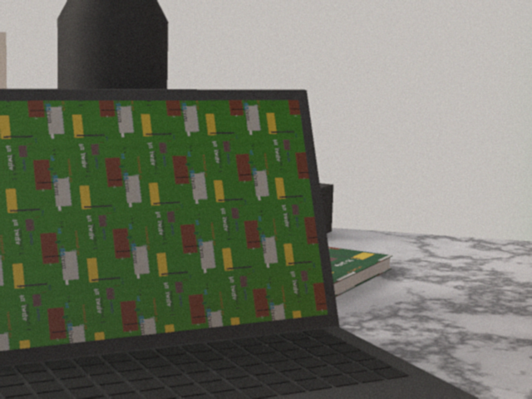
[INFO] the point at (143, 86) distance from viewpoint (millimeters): 796
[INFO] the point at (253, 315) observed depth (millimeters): 738
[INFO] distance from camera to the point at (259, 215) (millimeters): 756
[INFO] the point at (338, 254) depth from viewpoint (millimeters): 1008
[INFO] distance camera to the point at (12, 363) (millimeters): 658
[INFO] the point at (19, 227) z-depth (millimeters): 676
